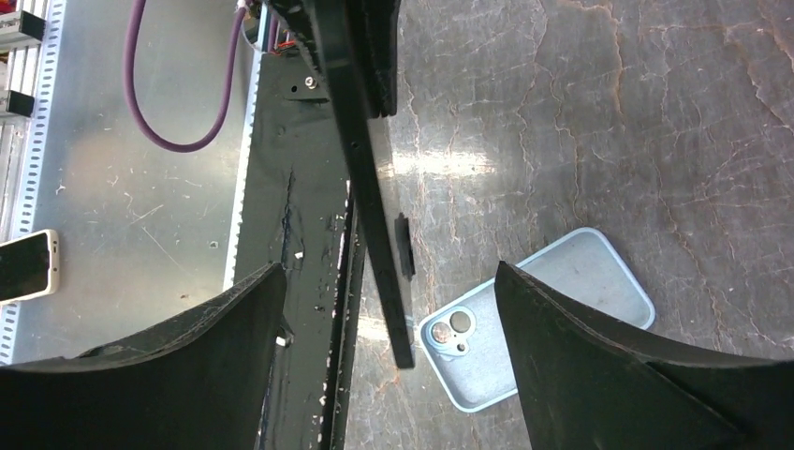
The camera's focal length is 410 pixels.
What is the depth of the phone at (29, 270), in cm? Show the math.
Actual size ≈ 8.0 cm
Edge pixels: (29, 234), (29, 298)
Size in the image = 298 − 234 = 64 px
Distance = focal length × actual size ÷ size in the image = 410 × 8.0 ÷ 64 = 51.2 cm
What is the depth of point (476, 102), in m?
0.318
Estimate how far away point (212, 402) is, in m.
0.091
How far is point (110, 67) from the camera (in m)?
0.493
